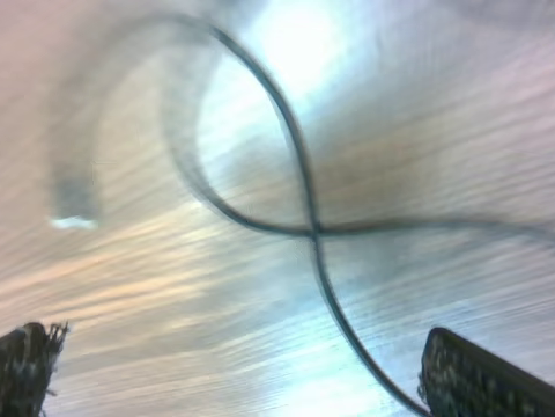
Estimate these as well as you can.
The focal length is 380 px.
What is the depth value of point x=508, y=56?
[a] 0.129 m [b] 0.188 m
b
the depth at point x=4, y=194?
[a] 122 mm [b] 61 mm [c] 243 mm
c
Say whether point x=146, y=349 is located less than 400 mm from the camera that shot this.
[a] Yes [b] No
a
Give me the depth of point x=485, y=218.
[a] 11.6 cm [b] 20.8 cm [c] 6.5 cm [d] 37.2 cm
b
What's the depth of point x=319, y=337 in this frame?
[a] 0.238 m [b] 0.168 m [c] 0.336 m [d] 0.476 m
a
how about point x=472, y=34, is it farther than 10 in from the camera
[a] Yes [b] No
b
